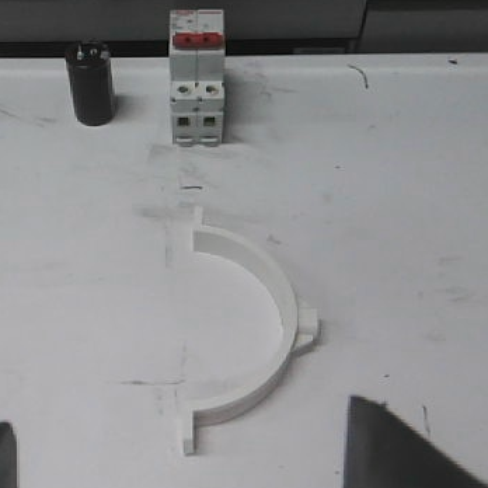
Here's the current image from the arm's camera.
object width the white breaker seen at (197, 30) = 3.3 cm
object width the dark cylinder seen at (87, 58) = 2.8 cm
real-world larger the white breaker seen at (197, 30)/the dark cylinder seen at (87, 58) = The white breaker
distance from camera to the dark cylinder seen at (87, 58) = 45.7 cm
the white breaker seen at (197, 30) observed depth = 44.1 cm
